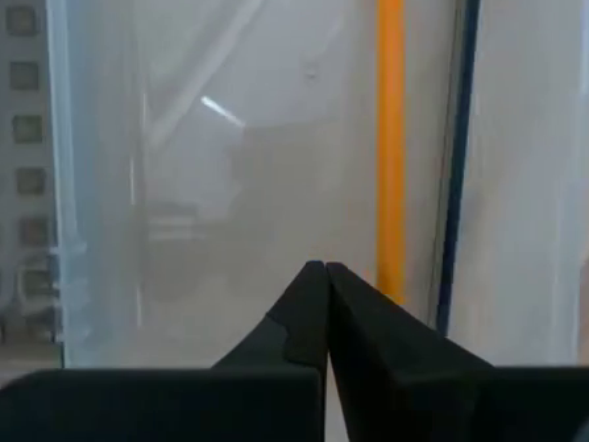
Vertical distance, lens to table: 5.4in
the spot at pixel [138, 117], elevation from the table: 0.0in
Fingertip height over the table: 1.2in
